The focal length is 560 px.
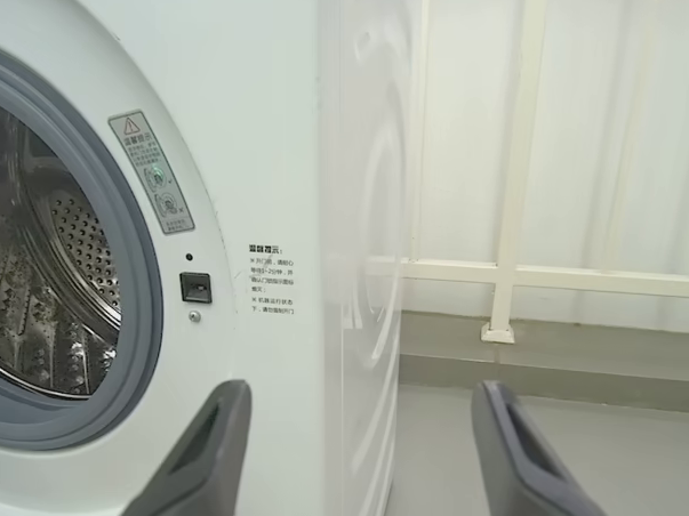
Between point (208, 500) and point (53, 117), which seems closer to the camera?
point (208, 500)

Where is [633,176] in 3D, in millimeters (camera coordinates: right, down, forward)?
(655, -182, 1305)

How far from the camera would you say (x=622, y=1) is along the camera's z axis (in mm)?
1258

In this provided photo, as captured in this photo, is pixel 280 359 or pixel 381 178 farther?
pixel 381 178

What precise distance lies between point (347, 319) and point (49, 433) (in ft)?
0.946

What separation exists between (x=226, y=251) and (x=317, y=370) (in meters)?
0.102

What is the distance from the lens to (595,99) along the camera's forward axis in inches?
51.53

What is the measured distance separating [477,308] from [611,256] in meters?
0.353

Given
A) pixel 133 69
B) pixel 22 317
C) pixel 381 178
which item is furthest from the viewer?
pixel 22 317

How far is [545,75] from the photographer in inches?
52.09

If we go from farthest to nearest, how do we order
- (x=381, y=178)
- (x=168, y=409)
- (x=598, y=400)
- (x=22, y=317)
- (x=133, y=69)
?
1. (x=598, y=400)
2. (x=22, y=317)
3. (x=381, y=178)
4. (x=168, y=409)
5. (x=133, y=69)

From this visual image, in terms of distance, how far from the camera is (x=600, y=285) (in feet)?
4.224

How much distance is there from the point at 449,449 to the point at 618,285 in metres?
0.580

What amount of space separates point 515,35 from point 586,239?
0.486 metres

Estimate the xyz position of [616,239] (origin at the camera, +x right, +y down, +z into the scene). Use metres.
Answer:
(0.598, -0.039, 1.245)

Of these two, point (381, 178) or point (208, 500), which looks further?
point (381, 178)

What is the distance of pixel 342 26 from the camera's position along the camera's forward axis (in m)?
0.379

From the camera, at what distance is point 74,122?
1.321 ft

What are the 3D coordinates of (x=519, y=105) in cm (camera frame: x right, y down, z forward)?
(36.1, -30.9, 121.6)

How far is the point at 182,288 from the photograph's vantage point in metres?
0.412

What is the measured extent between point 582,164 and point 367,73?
40.92 inches

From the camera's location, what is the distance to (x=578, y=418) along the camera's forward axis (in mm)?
1141

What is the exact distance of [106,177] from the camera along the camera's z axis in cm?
40.6
